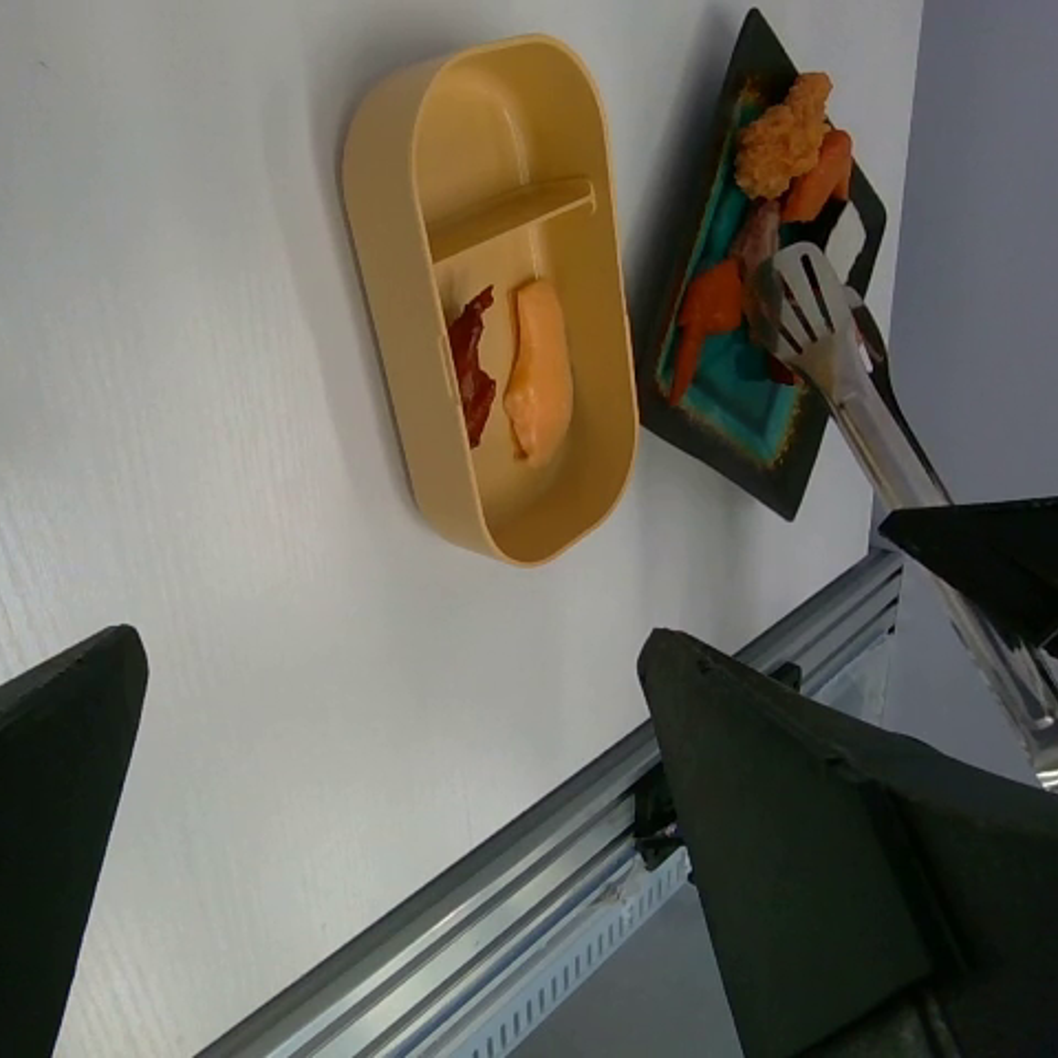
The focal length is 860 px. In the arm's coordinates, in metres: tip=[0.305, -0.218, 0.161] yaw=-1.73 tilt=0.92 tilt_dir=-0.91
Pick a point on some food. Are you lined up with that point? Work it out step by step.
Food: pixel (541, 384)
Going straight down, the gripper lands at: (64, 507)
Gap right in the picture ≈ 0.200 m
Gap up in the picture ≈ 0.031 m
Picture right, in the arm's axes = (cos(yaw), sin(yaw)) = (cos(-1.73), sin(-1.73)) = (-0.159, -0.987)
Picture up, in the arm's axes = (-sin(yaw), cos(yaw)) = (0.987, -0.159)
Move = gap right · picture right + gap up · picture up = 0.200 · (-0.159, -0.987) + 0.031 · (0.987, -0.159) = (-0.001, -0.202) m
New position = tip + move = (0.305, -0.218) + (-0.001, -0.202) = (0.304, -0.420) m
Distance to move = √((-0.001)² + (-0.202)²) = 0.202 m
Lined up (within 0.02 m)? 0.202 ≥ 0.02, so no
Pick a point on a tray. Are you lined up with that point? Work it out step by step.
Tray: pixel (477, 164)
Going straight down, the gripper lands at: (64, 507)
Gap right in the picture ≈ 0.164 m
Gap up in the picture ≈ 0.115 m
Picture right, in the arm's axes = (cos(yaw), sin(yaw)) = (cos(-1.73), sin(-1.73)) = (-0.159, -0.987)
Picture up, in the arm's axes = (-sin(yaw), cos(yaw)) = (0.987, -0.159)
Move = gap right · picture right + gap up · picture up = 0.164 · (-0.159, -0.987) + 0.115 · (0.987, -0.159) = (0.087, -0.180) m
New position = tip + move = (0.305, -0.218) + (0.087, -0.180) = (0.392, -0.398) m
Distance to move = √(0.087² + (-0.180)²) = 0.200 m
Lined up (within 0.02 m)? 0.200 ≥ 0.02, so no
